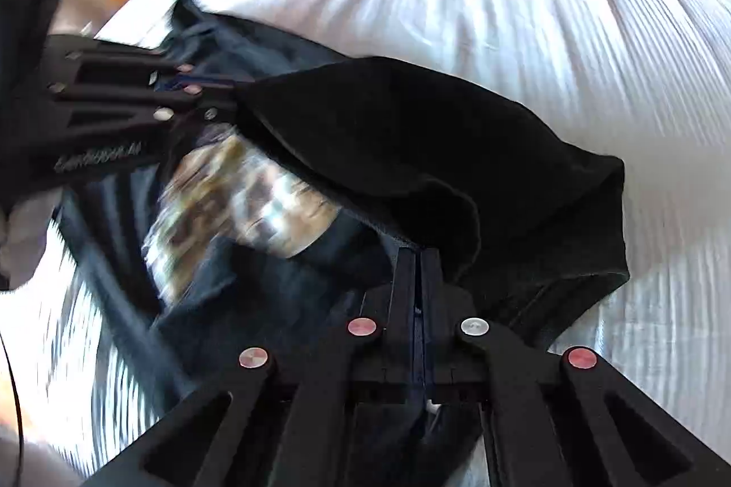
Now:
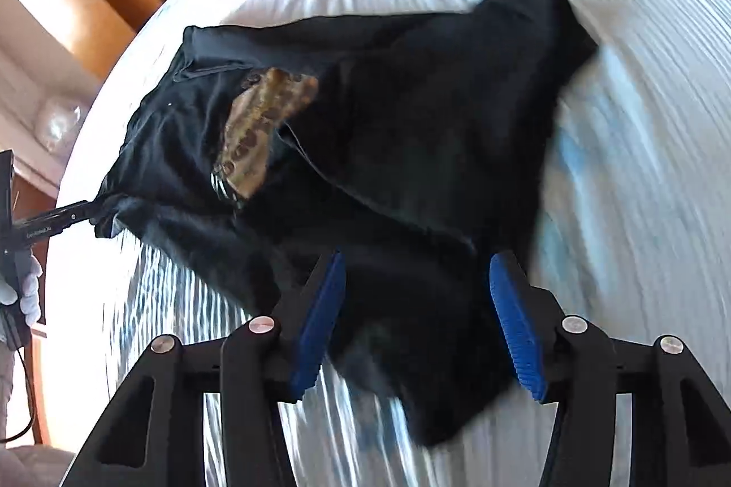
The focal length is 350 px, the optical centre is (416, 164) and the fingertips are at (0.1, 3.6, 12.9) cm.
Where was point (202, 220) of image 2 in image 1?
[126, 301]
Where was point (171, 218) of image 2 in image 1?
[100, 273]
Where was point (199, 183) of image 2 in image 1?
[134, 243]
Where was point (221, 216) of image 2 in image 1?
[143, 311]
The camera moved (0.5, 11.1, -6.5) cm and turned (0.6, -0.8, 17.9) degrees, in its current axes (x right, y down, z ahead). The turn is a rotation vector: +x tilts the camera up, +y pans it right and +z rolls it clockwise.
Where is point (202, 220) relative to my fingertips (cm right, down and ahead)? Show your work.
Same point in image 1: (126, 301)
Lens distortion: too large to triangulate
Depth ≈ 23.7 cm
Right of the camera ≈ -17.0 cm
Down from the camera ≈ 4.4 cm
From the fingertips = (right, down, depth) − fingertips = (-17.0, 4.4, 23.7) − (0.1, 3.6, 12.9) = (-17.1, 0.8, 10.8) cm
Between the fingers? no
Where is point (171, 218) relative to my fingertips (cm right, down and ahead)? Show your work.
Same point in image 1: (100, 273)
Lens distortion: too large to triangulate
Depth ≈ 24.7 cm
Right of the camera ≈ -21.4 cm
Down from the camera ≈ 4.7 cm
From the fingertips = (right, down, depth) − fingertips = (-21.4, 4.7, 24.7) − (0.1, 3.6, 12.9) = (-21.5, 1.1, 11.8) cm
Between the fingers? no
